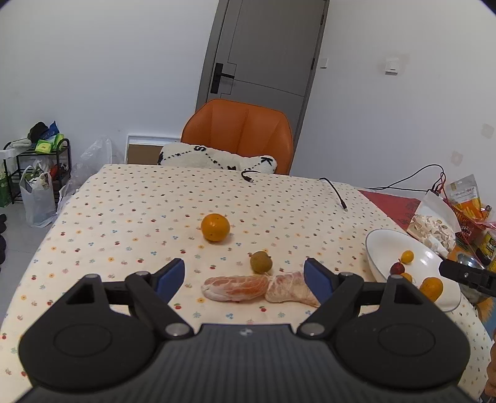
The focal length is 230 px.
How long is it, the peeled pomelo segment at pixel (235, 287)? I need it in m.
0.069 m
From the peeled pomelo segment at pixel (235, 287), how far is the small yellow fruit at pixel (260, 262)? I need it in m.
0.059 m
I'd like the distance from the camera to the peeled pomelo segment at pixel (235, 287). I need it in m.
0.219 m
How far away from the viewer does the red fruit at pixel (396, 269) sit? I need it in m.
0.294 m
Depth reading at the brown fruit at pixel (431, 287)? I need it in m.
0.238 m
